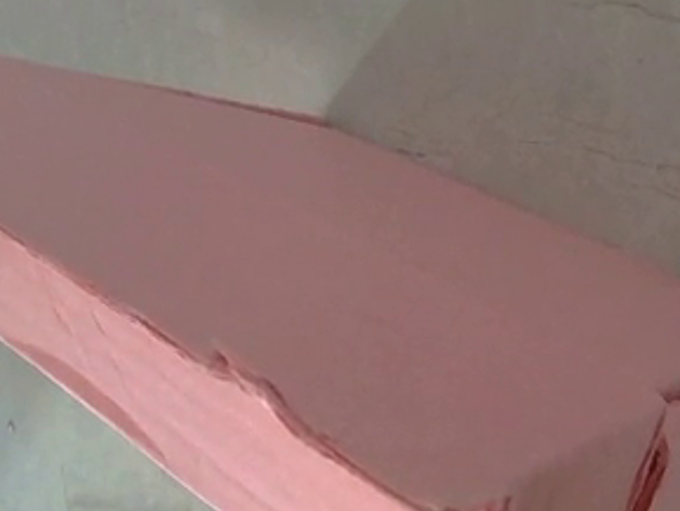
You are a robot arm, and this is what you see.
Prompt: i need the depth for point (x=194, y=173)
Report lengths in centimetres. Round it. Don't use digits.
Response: sixteen centimetres

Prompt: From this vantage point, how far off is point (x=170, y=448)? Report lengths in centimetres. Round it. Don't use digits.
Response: thirteen centimetres

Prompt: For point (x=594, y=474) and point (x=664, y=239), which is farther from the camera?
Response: point (x=664, y=239)

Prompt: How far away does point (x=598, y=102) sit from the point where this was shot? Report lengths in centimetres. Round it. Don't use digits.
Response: twenty-one centimetres

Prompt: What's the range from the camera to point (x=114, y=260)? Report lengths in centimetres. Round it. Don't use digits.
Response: eleven centimetres

